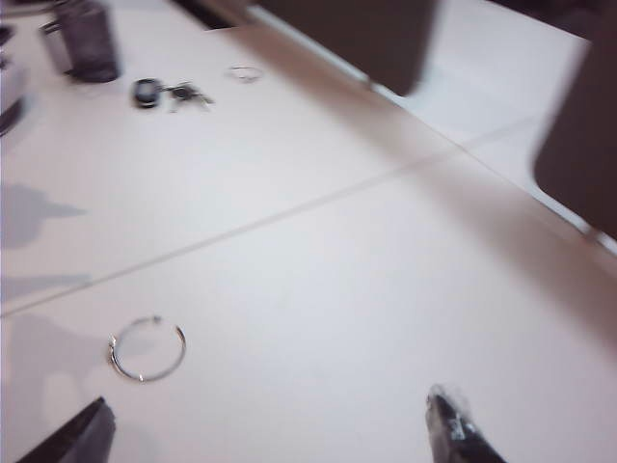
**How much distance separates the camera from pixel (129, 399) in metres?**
0.325 m

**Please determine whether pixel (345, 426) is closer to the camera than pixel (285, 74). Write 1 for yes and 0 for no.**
1

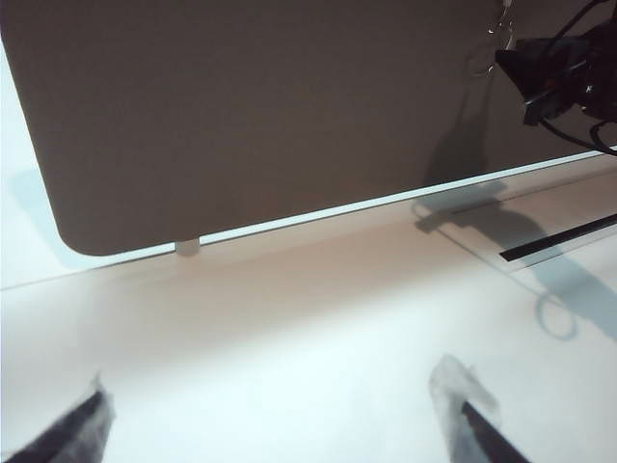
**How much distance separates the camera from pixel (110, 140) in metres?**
0.310 m

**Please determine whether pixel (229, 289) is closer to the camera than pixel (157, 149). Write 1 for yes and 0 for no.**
0

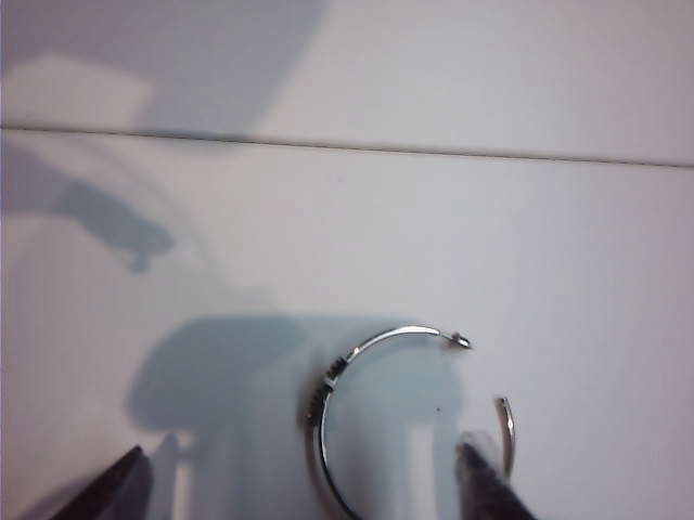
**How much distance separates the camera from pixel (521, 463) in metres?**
0.132 m

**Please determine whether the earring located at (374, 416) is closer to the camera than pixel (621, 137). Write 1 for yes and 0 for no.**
1

